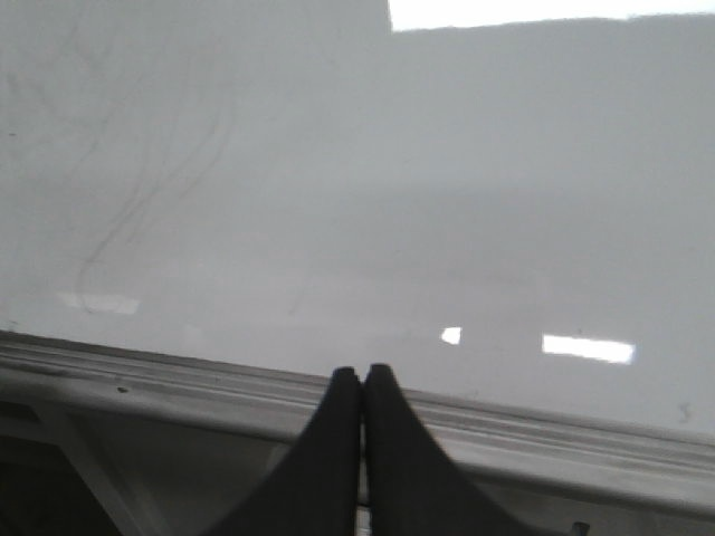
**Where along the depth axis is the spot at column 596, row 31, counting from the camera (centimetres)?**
It's roughly 15.3 cm from the lens.

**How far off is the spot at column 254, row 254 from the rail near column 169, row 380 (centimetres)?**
The distance is about 4.7 cm.

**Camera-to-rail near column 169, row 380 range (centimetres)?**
Its depth is about 17.0 cm.

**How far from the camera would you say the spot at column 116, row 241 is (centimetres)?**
Somewhere near 18.1 cm.

